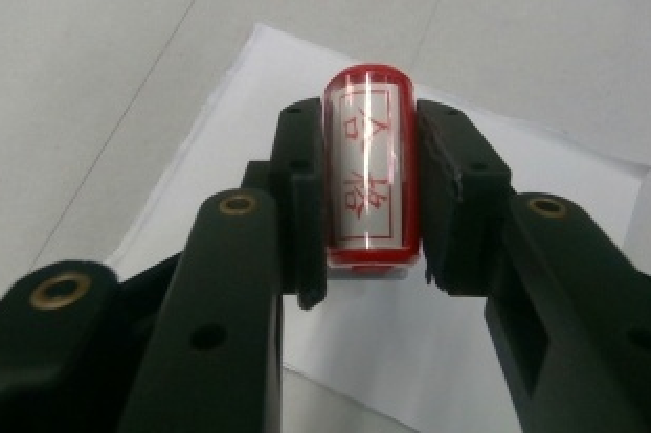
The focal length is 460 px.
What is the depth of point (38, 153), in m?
0.163
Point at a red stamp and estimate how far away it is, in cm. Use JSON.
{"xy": [371, 162], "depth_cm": 10.3}
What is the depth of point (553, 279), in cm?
6.3
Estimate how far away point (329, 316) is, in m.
0.145
